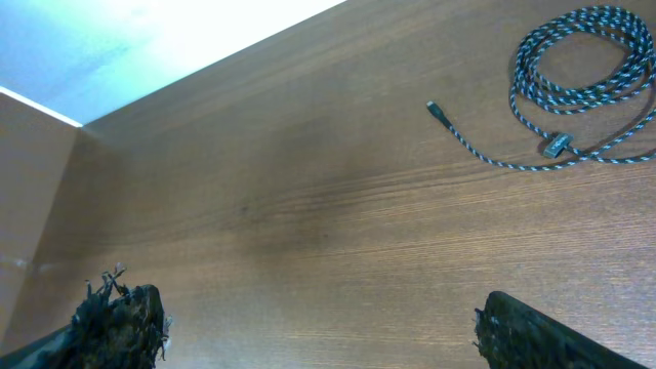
Depth order question: does pixel [107, 175] come after pixel [304, 63] going away from the camera? Answer yes or no. Answer: yes
Taking depth into account, what's the distance between pixel [394, 285] and pixel [107, 175]? Answer in cm. Answer: They're about 76.8 cm apart.
the depth at pixel [394, 285]? Answer in cm. Answer: Its depth is about 39.9 cm.
what's the real distance pixel [206, 31] to pixel [289, 329]
Answer in cm. Answer: Around 61.7 cm, point to point.
Need depth of pixel [108, 40] from the camera. Answer in cm. Answer: Maybe 72.2 cm.
I'd like the distance from the camera to pixel [206, 31]. Answer in cm. Answer: Looks like 70.4 cm.
